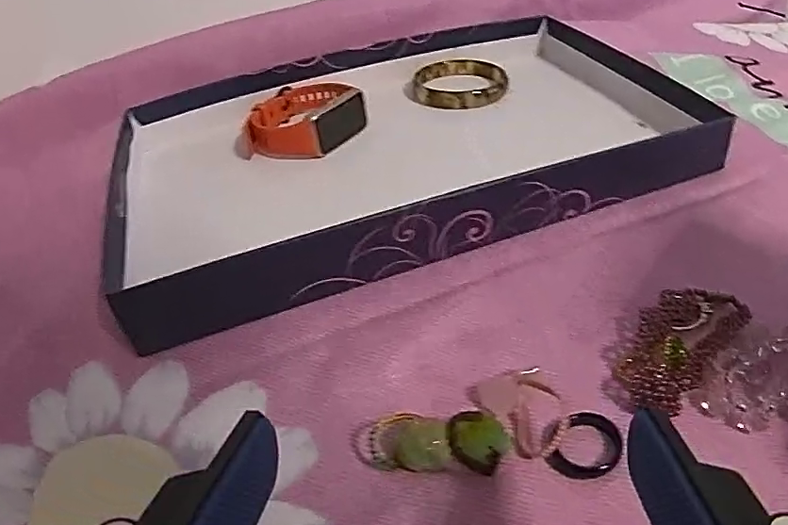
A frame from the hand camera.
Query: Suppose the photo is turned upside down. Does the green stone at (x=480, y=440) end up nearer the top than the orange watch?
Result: yes
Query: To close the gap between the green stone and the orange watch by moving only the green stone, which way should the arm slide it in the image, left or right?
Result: left
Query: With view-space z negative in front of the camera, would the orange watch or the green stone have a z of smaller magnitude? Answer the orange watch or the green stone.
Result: the green stone
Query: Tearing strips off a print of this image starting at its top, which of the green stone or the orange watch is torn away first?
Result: the orange watch
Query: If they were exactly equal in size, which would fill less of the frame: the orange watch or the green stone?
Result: the orange watch
